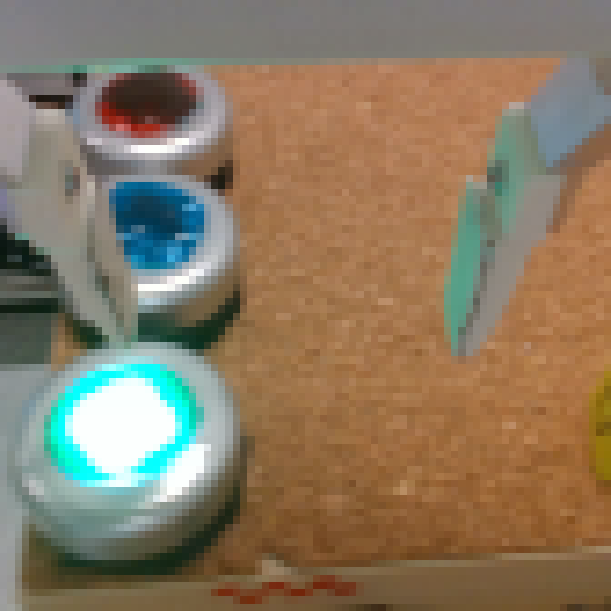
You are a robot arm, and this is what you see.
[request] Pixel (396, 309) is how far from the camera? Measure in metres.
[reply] ~0.308 metres
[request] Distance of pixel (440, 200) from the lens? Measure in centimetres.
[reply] ~34.7 centimetres
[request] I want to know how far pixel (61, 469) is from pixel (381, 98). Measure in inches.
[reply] ~9.9 inches
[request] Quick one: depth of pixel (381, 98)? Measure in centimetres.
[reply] ~39.1 centimetres
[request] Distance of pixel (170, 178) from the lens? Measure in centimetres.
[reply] ~29.7 centimetres
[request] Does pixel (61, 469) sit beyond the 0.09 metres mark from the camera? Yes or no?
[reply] yes
